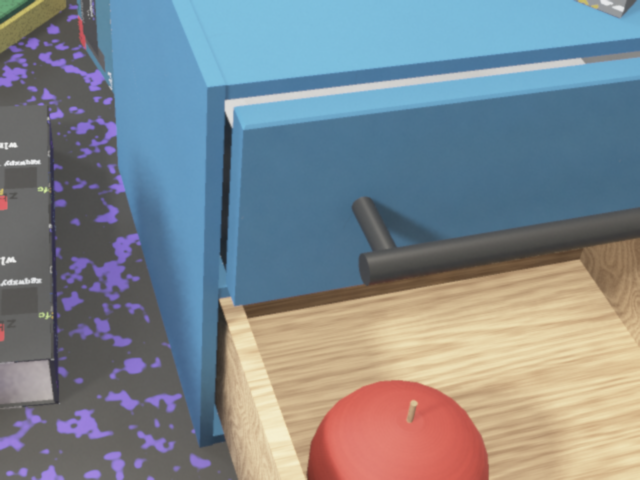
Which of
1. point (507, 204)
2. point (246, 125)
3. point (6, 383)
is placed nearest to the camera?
point (246, 125)

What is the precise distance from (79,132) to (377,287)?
0.671 ft

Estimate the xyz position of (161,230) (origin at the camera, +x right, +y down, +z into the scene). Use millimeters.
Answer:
(-70, -4, 475)

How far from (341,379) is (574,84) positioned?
0.184 meters

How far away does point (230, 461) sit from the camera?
46.3 cm

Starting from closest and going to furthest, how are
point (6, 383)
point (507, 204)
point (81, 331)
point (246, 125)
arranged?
point (246, 125), point (507, 204), point (6, 383), point (81, 331)

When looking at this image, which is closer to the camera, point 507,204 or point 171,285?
point 507,204

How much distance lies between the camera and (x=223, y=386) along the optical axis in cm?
45.0

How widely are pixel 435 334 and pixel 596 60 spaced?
152 mm

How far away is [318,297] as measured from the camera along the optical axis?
20.33 inches

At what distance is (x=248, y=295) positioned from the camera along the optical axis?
1.282ft

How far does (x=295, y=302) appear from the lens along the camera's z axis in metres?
0.514

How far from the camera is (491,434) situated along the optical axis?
47.5cm

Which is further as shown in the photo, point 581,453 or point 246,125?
point 581,453

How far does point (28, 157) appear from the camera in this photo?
546 millimetres

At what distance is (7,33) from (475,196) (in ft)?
1.238

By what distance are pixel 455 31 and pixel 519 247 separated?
0.077m

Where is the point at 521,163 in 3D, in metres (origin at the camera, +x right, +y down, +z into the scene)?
(0.072, -0.027, 0.388)

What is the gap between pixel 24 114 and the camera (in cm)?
57.1

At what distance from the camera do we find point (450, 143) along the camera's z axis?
1.212ft

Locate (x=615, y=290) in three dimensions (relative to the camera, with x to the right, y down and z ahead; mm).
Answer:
(145, 25, 532)

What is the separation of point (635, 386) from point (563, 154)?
159mm

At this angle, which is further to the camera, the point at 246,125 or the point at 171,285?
the point at 171,285
